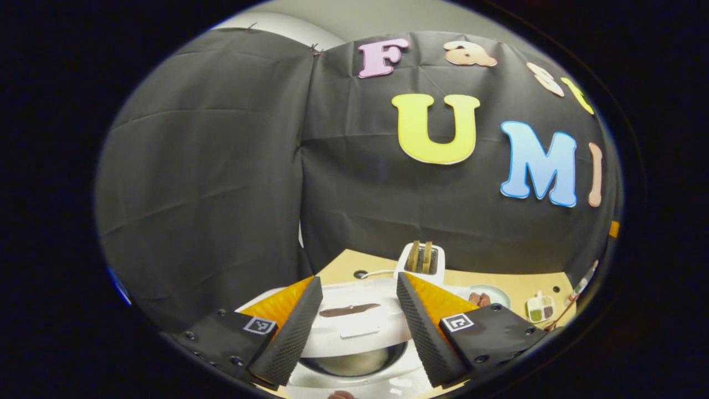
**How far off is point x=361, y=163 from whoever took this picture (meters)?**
0.759

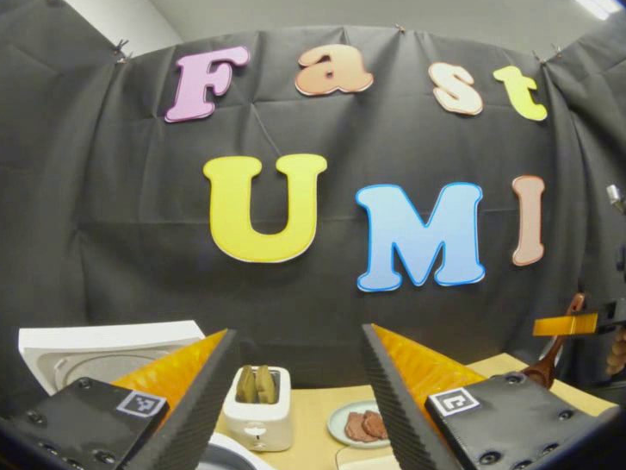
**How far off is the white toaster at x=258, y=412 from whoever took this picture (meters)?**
0.427

